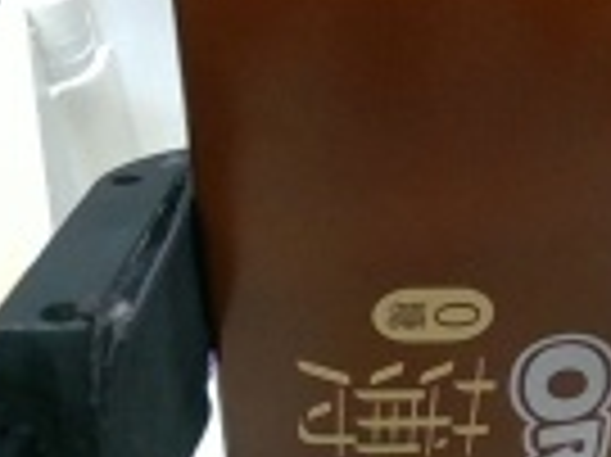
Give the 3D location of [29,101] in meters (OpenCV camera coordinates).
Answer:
(-0.056, -0.026, 0.205)

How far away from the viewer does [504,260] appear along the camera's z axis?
0.080 meters

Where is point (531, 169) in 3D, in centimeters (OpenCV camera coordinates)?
(1.7, -0.5, 7.4)

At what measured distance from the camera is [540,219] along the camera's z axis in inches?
3.05

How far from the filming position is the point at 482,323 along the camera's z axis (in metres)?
0.085

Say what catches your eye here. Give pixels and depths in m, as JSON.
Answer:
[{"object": "brown Oreo box", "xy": [513, 128], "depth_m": 0.071}]

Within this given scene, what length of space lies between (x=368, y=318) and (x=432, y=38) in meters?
0.027

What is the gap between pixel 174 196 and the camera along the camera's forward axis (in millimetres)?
87

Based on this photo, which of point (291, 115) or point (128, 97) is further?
point (128, 97)

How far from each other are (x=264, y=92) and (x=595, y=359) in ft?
0.133

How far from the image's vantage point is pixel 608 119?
0.233 ft

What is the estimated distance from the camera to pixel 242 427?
0.094m

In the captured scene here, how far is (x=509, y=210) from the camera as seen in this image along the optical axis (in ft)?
0.251

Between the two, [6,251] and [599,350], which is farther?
[6,251]

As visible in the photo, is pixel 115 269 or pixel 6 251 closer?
pixel 115 269

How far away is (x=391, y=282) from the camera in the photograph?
8.2 cm

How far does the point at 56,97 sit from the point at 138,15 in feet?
0.104

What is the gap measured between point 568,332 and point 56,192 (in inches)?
5.54
